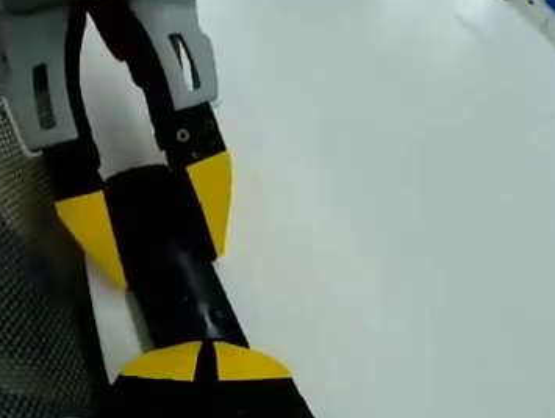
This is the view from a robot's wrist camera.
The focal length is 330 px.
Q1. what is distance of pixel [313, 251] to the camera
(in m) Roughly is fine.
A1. That's 0.17 m.

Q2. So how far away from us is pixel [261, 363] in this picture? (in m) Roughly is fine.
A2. Maybe 0.09 m.

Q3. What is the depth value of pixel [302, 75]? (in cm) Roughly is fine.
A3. I'd estimate 24 cm.

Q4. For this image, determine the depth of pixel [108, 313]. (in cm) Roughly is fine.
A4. Roughly 13 cm.

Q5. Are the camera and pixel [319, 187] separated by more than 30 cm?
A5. No

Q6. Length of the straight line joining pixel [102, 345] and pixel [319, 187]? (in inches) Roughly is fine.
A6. About 6 in apart.

